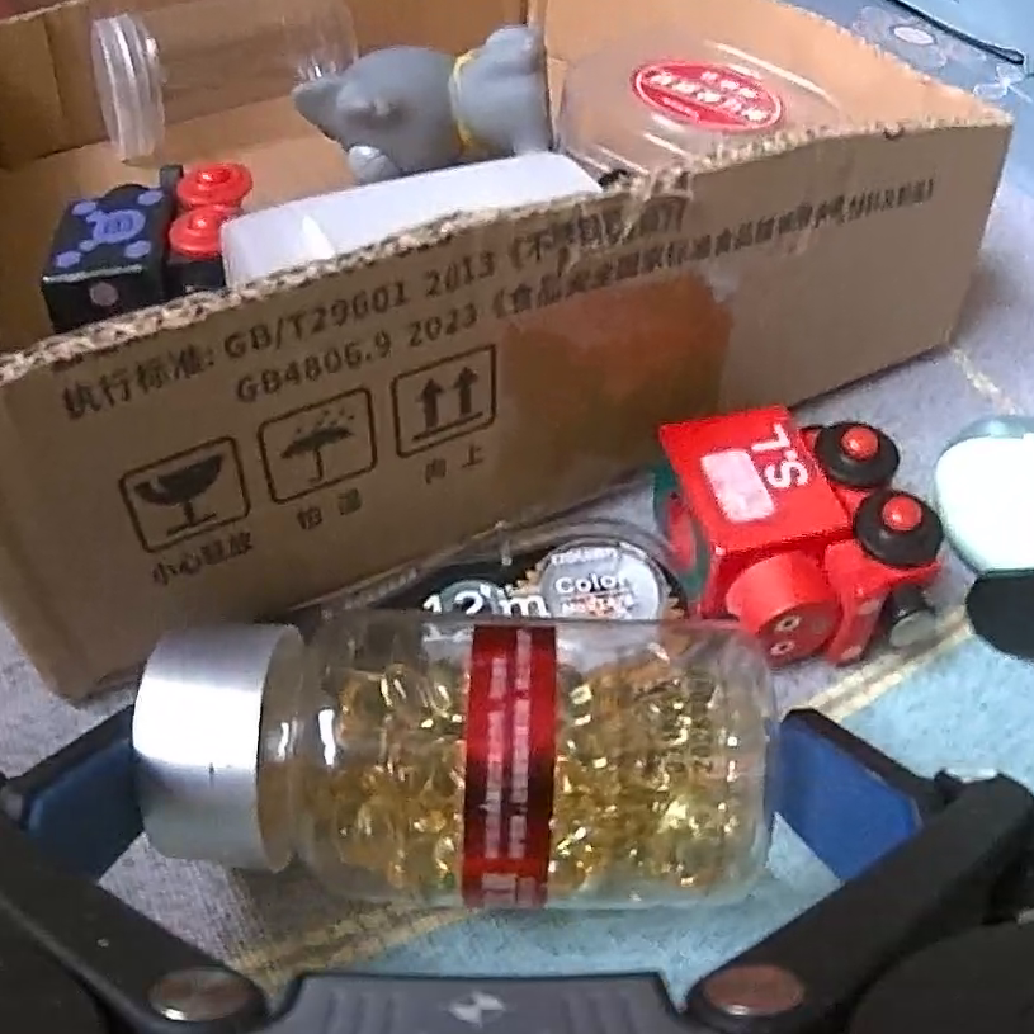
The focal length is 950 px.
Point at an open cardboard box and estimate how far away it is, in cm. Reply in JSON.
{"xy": [362, 352], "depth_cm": 14.9}
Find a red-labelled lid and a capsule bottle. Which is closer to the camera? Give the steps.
Red-labelled lid: pixel (704, 98), depth ≈ 23.8 cm
Capsule bottle: pixel (489, 770), depth ≈ 12.3 cm
Comparison: 12.3 < 23.8
Closer to the camera: capsule bottle
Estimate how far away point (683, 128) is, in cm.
22.5
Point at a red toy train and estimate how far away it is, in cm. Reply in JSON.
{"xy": [793, 529], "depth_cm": 17.0}
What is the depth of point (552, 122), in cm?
26.2
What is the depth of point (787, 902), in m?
0.146
